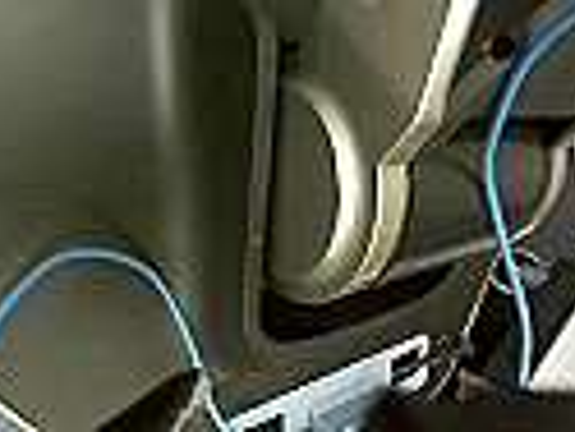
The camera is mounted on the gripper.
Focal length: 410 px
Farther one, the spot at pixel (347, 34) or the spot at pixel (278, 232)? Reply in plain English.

Probably the spot at pixel (278, 232).

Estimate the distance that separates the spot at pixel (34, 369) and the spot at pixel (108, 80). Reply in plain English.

Close to 5.6 inches.

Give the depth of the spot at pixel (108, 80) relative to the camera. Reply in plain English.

Somewhere near 7.3 inches.

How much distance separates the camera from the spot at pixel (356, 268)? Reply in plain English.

Depth: 7.2 inches.

